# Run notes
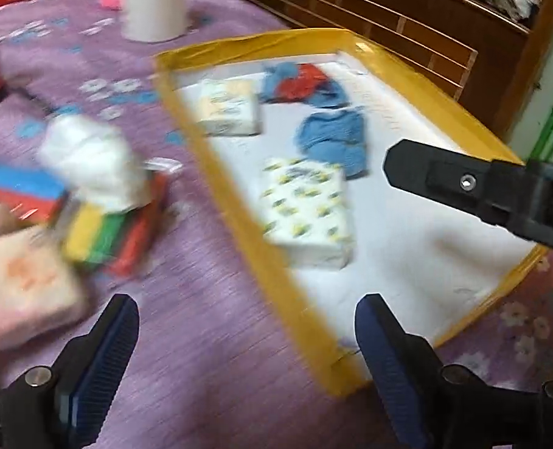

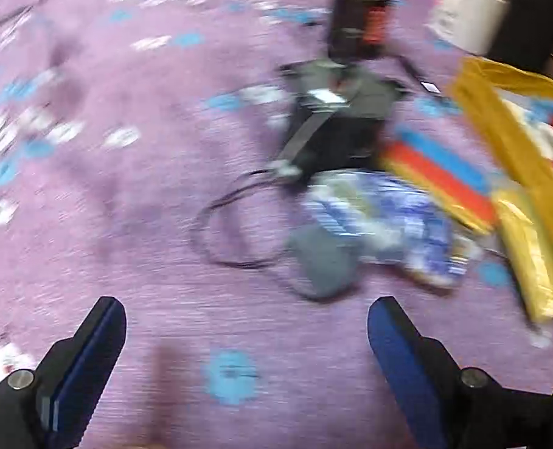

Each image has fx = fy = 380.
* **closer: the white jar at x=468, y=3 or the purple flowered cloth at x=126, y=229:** purple flowered cloth
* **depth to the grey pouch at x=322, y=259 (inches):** 7.1
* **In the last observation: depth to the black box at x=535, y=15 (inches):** 12.6
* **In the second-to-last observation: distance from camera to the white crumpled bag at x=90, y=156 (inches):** 7.0
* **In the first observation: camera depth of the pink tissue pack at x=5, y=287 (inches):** 5.8
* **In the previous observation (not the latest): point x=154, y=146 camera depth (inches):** 11.1
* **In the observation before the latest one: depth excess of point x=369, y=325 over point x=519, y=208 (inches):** 0.9
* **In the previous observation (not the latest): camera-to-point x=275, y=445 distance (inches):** 6.2
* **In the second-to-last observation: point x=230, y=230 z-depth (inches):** 9.4
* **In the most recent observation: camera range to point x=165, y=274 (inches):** 6.4
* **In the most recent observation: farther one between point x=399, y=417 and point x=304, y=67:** point x=304, y=67
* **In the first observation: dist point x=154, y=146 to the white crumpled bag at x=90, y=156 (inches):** 4.2
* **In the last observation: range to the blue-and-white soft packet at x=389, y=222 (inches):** 6.7
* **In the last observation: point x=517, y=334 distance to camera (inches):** 6.8
